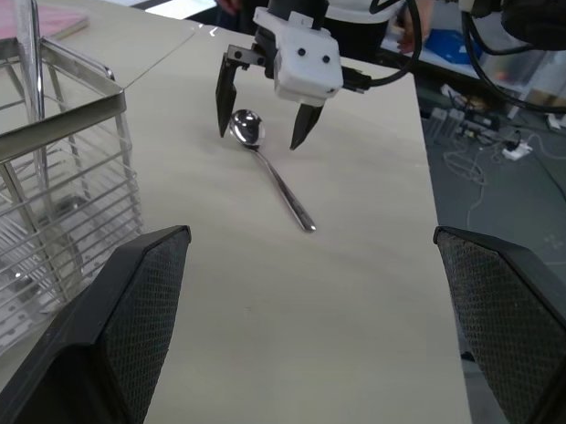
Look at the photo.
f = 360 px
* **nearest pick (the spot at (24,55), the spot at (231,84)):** the spot at (24,55)
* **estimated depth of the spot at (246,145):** 389 millimetres
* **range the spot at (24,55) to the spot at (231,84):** 181 millimetres
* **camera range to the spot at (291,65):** 262 millimetres
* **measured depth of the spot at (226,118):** 370 millimetres
